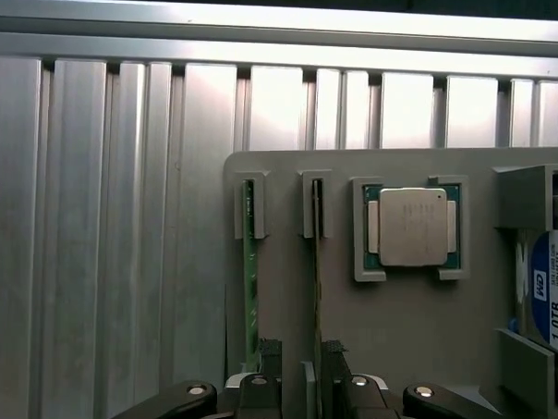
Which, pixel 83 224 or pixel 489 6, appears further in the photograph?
pixel 489 6

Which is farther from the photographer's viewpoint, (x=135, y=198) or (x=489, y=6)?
(x=489, y=6)

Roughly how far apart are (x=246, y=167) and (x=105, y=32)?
12.0 cm

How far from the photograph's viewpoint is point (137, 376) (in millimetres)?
218

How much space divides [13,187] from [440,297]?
0.866 feet

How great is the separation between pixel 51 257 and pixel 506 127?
0.289 metres

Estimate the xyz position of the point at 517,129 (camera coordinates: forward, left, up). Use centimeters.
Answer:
(21.9, -14.6, 4.9)

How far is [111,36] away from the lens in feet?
0.734

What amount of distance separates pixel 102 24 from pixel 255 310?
7.65 inches

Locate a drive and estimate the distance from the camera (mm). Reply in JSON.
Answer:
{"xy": [554, 303], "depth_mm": 174}

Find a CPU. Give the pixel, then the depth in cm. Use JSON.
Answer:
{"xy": [413, 227], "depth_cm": 19.7}

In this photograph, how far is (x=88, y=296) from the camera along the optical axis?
8.62 inches

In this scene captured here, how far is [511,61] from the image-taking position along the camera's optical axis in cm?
22.1

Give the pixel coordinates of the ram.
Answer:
(318,266)

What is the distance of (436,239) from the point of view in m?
0.197

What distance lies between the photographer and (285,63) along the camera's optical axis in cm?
22.1

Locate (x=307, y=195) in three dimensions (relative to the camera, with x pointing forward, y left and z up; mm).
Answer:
(191, -15, 7)

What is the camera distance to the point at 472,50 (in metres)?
0.223

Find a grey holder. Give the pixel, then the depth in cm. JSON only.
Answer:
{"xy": [405, 331], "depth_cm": 21.0}

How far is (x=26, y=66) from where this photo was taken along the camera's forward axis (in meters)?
0.221
